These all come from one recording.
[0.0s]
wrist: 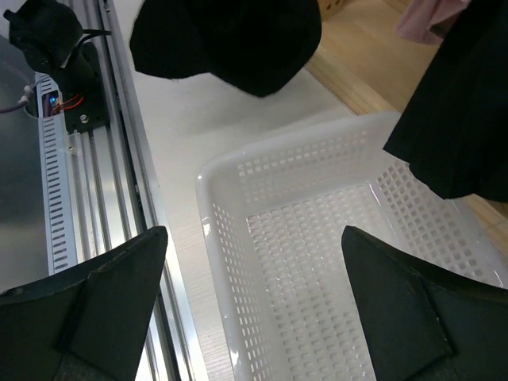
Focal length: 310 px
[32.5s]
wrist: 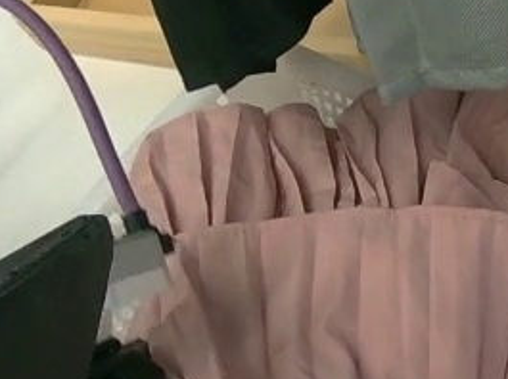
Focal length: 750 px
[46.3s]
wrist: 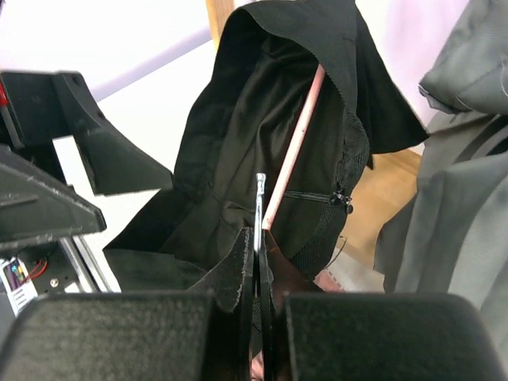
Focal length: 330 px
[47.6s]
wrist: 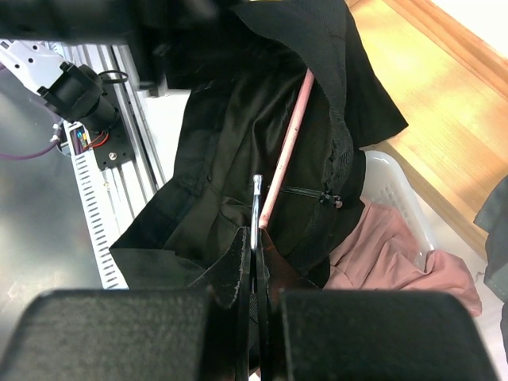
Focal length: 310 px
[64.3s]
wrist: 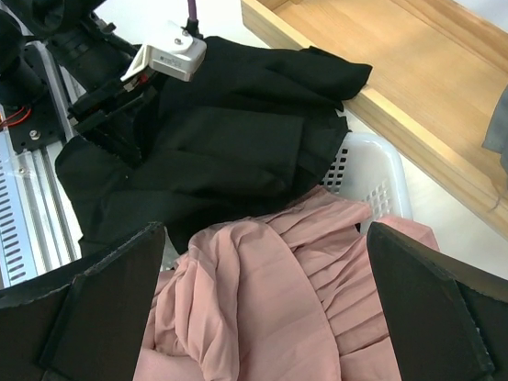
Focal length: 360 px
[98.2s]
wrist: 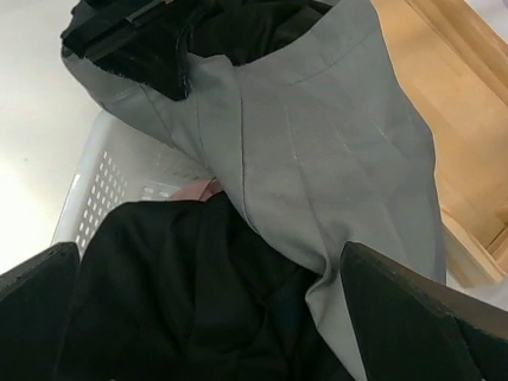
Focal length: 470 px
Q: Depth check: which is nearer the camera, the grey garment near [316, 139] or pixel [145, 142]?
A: The grey garment near [316, 139].
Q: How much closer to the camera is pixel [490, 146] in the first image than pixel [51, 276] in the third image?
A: 434 mm.
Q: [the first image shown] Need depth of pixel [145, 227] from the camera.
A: Around 442 mm.
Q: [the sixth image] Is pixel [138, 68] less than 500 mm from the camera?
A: Yes.
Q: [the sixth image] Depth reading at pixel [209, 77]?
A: Around 331 mm.
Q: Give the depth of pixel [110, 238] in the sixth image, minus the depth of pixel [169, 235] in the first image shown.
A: -92 mm.
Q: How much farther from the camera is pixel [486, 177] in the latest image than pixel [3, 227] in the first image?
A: 116 mm.
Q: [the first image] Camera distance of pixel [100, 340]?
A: Around 88 mm.
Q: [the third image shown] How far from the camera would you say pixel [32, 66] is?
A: Around 688 mm.
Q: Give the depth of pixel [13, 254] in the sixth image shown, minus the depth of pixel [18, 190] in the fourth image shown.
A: -166 mm.
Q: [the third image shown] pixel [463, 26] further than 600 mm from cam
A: No.
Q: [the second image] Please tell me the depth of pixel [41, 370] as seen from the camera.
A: Around 119 mm.
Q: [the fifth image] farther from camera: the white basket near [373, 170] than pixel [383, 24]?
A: No.
